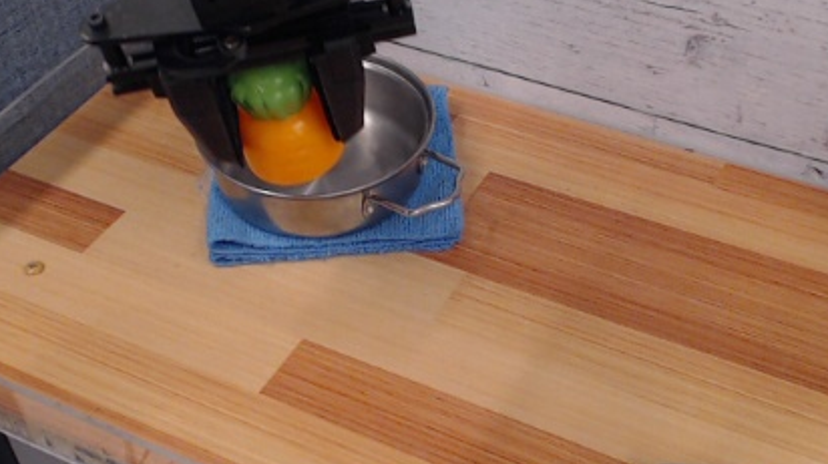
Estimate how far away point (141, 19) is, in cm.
37.8
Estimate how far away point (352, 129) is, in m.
0.424
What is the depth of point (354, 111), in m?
0.415
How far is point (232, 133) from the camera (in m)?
0.422
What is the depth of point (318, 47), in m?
0.390
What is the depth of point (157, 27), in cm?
37.6
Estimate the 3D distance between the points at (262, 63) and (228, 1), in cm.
3.7
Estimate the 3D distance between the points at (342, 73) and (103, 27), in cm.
7.5
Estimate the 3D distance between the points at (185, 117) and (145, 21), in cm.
3.6
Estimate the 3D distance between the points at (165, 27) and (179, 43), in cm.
1.1
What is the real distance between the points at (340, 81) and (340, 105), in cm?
1.3
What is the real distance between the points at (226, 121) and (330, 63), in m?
0.046
